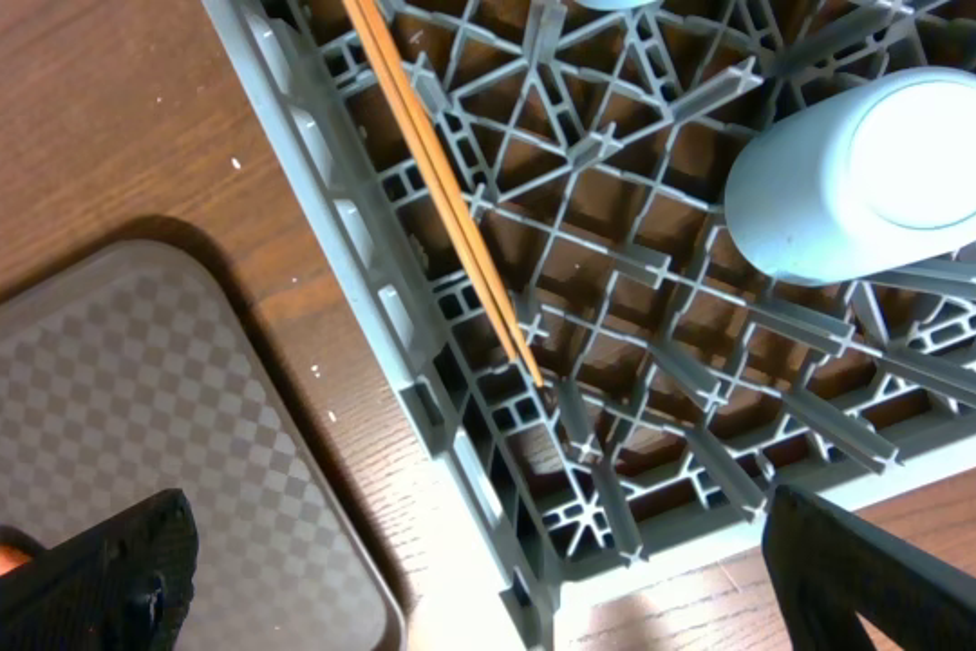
The thin wooden chopstick located at (494, 310) is located 204 millimetres from the end effector's fingertips.
